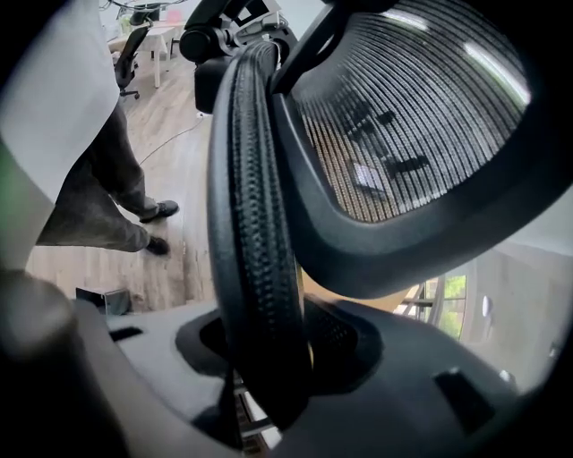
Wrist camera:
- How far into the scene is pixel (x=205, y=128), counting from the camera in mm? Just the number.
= 1086
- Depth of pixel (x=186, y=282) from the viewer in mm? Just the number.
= 773
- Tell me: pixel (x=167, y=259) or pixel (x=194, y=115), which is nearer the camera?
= pixel (x=167, y=259)
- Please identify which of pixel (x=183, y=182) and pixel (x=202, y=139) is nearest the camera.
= pixel (x=183, y=182)
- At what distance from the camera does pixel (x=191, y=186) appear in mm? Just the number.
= 930
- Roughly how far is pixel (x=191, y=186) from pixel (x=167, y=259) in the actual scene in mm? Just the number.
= 581
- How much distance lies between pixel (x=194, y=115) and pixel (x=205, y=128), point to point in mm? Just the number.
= 251
